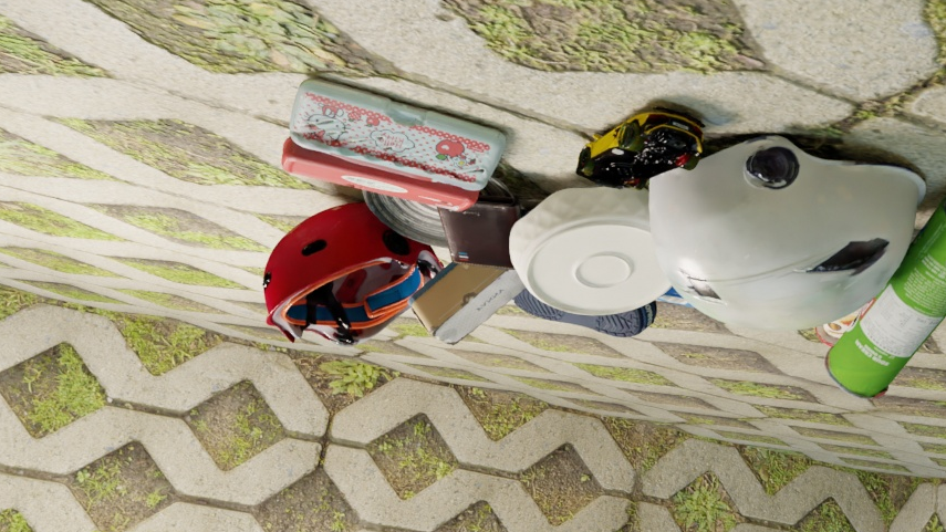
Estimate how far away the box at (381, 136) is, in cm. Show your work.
Edge pixels: (289, 122), (492, 173)
Physical size ≈ 20.7 cm
Size in the image = √((492 - 289)² + (173 - 122)²) = 209 px
Focal length ≈ 1020 px
Depth = focal length · physical size / size in the image = 1020 · 20.7 / 209 = 101.0 cm
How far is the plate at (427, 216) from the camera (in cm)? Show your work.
Edge pixels: (372, 213), (513, 198)
Physical size ≈ 15.8 cm
Size in the image = √((513 - 372)² + (213 - 198)²) = 142 px
Depth = focal length · physical size / size in the image = 1020 · 15.8 / 142 = 113.5 cm
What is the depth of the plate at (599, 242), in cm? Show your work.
Edge pixels: (509, 254), (657, 254)
Physical size ≈ 16.3 cm
Size in the image = 657 - 509 = 148 px
Depth = focal length · physical size / size in the image = 1020 · 16.3 / 148 = 112.3 cm
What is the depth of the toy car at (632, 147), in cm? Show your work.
Edge pixels: (578, 175), (702, 124)
Physical size ≈ 12.1 cm
Size in the image = √((702 - 578)² + (175 - 124)²) = 134 px
Depth = focal length · physical size / size in the image = 1020 · 12.1 / 134 = 92.1 cm
